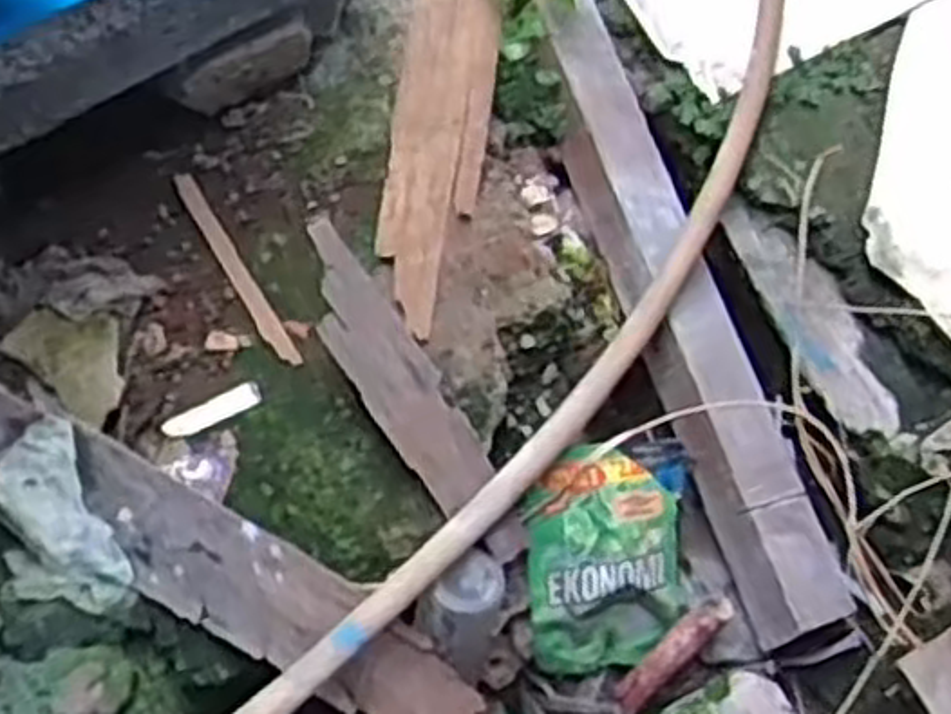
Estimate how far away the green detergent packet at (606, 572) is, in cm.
77.4
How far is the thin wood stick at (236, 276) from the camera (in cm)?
77.7
